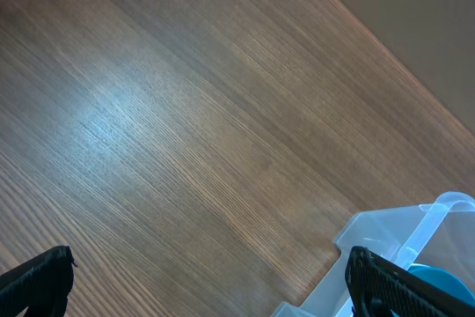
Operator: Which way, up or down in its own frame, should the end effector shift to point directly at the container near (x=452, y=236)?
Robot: down
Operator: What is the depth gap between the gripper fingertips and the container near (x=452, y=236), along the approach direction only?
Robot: approximately 17.2 cm
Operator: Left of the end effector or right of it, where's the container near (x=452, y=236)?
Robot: right
